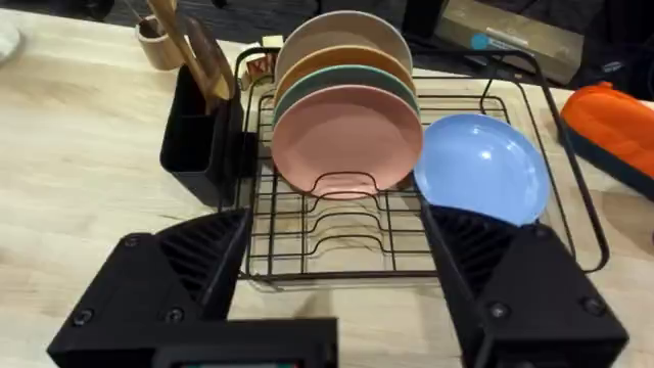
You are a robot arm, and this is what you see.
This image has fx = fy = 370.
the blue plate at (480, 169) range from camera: 50.9 cm
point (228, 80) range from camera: 28.9 cm
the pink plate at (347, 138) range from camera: 44.0 cm
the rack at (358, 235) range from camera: 47.8 cm
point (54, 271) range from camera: 44.5 cm
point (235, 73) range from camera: 47.0 cm
